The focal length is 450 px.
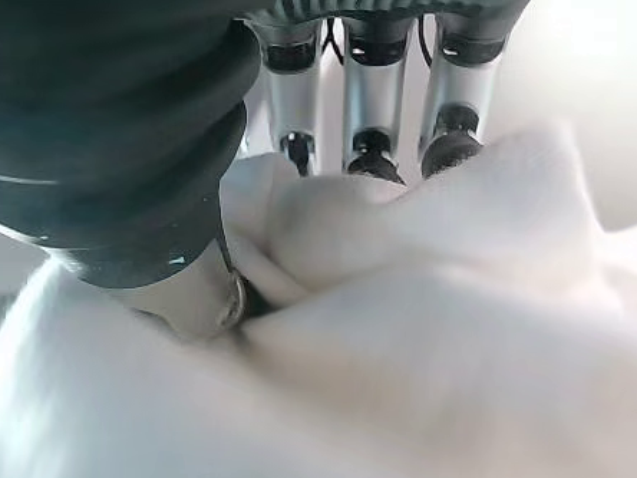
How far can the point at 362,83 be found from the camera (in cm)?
13.6

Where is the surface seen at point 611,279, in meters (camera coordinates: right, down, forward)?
(0.070, 0.010, 0.108)

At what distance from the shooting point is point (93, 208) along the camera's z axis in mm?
64

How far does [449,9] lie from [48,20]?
0.077 m

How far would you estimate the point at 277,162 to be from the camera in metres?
0.122

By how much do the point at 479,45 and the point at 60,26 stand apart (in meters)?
0.093

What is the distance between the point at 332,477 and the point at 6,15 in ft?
0.263

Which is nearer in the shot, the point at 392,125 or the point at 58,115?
the point at 58,115

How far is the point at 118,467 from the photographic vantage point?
78 millimetres

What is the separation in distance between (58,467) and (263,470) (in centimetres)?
3.5

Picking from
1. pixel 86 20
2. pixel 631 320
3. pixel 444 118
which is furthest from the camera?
pixel 444 118

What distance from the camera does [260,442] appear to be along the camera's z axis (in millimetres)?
82

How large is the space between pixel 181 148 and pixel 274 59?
2.75 inches

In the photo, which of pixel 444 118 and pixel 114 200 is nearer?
pixel 114 200

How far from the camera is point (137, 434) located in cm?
8.1

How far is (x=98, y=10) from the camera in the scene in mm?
47

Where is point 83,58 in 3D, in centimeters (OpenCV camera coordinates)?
(-2.6, -2.0, 5.0)

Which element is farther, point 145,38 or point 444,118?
point 444,118

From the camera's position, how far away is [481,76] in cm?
12.3

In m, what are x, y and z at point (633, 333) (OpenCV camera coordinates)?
(0.067, 0.020, 0.097)

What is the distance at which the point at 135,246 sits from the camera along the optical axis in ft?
0.231

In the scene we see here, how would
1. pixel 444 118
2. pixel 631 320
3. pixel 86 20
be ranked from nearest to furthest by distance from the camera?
pixel 86 20 → pixel 631 320 → pixel 444 118
